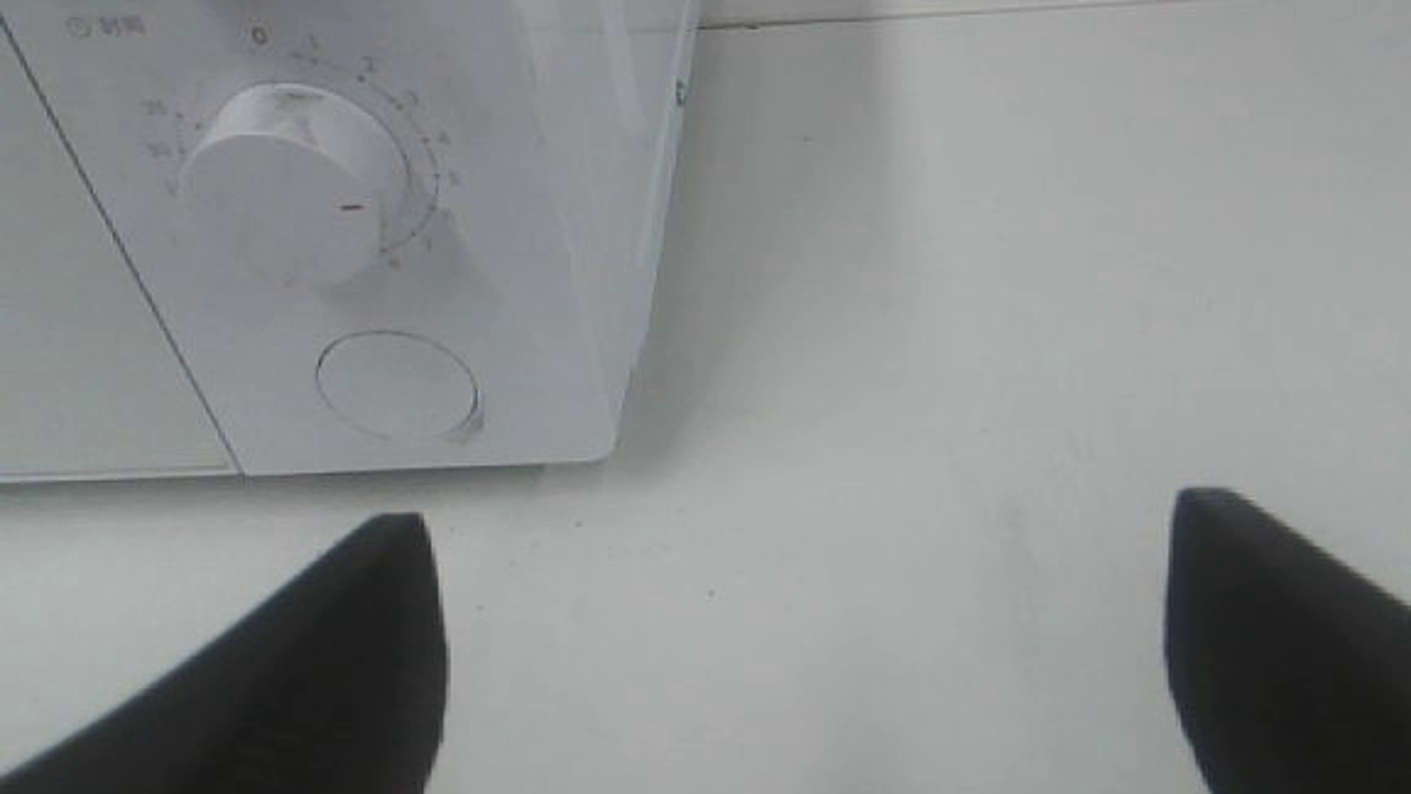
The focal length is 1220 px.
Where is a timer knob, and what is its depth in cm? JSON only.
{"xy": [297, 192], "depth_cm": 22.8}
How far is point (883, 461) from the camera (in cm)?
32.1
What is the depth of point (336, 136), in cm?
22.7
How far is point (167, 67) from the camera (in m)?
0.23
